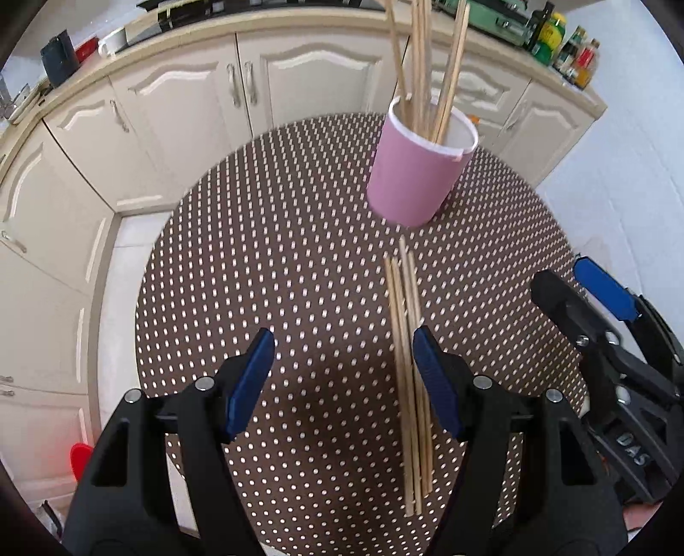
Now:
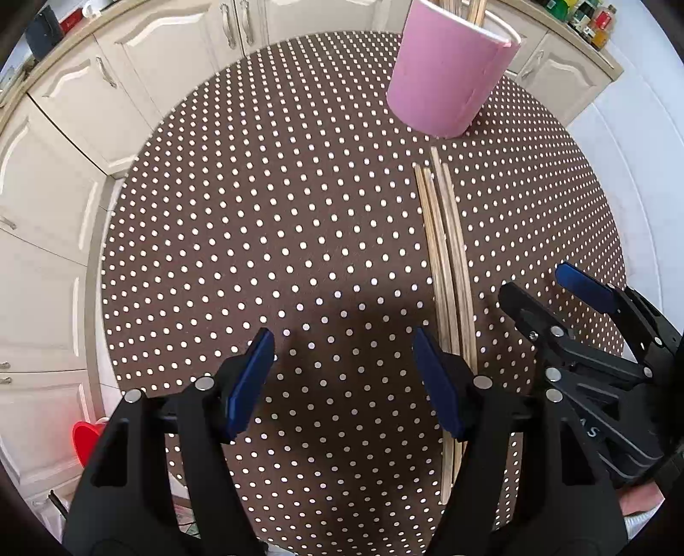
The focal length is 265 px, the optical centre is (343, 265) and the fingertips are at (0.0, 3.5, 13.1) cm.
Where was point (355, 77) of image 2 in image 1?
[342, 169]
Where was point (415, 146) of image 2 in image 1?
[387, 237]
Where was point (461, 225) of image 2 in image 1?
[419, 304]
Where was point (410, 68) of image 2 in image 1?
[383, 174]
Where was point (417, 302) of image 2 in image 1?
[382, 363]
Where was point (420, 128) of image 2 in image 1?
[393, 219]
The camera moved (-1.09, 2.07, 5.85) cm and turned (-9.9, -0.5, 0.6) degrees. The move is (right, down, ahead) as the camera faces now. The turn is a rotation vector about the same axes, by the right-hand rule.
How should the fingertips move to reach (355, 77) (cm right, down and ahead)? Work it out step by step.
In image 1: (342, 169)
Lens distortion: too large to triangulate
Depth by eye ≈ 19.6 cm
Right of the camera ≈ 1.1 cm
Down from the camera ≈ -17.0 cm
From the fingertips = (right, down, depth) − fingertips = (1.1, -17.0, 19.6) − (0.0, 3.5, 13.1) = (1.1, -20.5, 6.5) cm
Is that point where the fingertips would close? no
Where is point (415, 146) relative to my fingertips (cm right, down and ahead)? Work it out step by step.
In image 1: (387, 237)
Lens distortion: too large to triangulate
Depth by eye ≈ 18.0 cm
Right of the camera ≈ 5.5 cm
Down from the camera ≈ -8.9 cm
From the fingertips = (right, down, depth) − fingertips = (5.5, -8.9, 18.0) − (0.0, 3.5, 13.1) = (5.5, -12.4, 4.9) cm
Is that point where the fingertips would close? no
